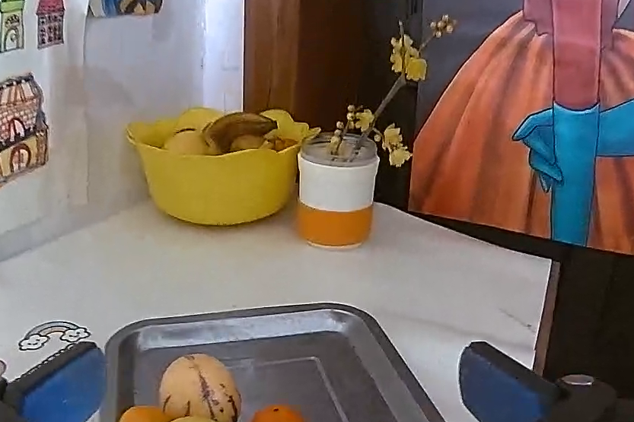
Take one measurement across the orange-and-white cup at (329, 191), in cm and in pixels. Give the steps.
Physical size: about 7.6 cm
Opposite edges: (299, 191), (374, 192)
Size in the image = sqrt((374 - 299)^2 + (192 - 191)^2) = 75 px
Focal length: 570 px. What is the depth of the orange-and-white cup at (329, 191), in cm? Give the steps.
Depth = focal length * physical size / size in the image = 570 * 7.6 / 75 = 57.8 cm
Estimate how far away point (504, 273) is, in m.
0.54
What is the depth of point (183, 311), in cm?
46.6
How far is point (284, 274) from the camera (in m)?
0.53
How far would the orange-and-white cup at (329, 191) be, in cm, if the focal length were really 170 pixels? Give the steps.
Depth = focal length * physical size / size in the image = 170 * 7.6 / 75 = 17.2 cm
